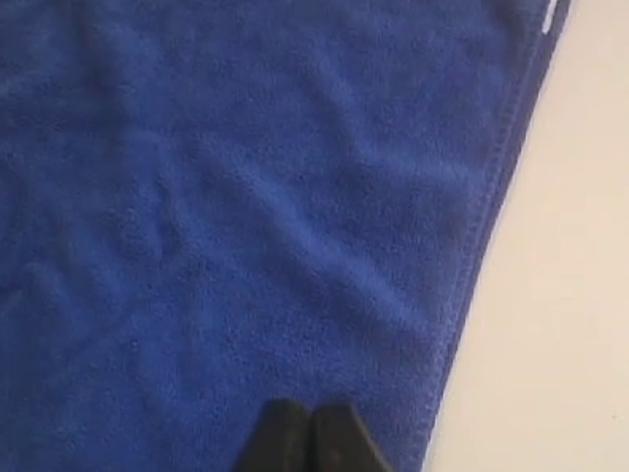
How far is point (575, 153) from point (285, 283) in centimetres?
13.7

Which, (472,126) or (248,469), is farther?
(472,126)

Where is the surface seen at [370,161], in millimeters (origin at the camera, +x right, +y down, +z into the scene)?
(23, -31, 327)

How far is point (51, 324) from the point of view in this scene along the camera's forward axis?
0.314m

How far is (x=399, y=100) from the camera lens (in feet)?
1.110

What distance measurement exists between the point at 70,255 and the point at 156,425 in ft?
0.265

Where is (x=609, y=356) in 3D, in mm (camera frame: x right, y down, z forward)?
(113, 46, 302)

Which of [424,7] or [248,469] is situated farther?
[424,7]

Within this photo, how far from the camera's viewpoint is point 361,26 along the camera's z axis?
354mm

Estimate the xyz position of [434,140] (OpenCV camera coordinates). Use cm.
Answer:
(5.1, -4.0, 33.3)

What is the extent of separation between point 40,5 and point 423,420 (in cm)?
25.0

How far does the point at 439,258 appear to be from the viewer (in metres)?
0.317

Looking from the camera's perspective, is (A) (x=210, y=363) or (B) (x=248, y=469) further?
(A) (x=210, y=363)

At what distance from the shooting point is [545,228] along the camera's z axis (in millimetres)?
324

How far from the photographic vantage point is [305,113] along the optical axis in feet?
1.102

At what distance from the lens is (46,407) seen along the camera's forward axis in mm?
301

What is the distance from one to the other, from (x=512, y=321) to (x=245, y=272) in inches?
4.25

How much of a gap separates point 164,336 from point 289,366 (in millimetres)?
52

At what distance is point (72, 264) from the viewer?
0.323 meters

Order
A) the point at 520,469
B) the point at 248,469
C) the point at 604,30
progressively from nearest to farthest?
the point at 248,469, the point at 520,469, the point at 604,30

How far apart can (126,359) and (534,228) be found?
17.4cm

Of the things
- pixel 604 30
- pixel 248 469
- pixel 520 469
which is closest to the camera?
pixel 248 469

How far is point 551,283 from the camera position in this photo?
31.5cm
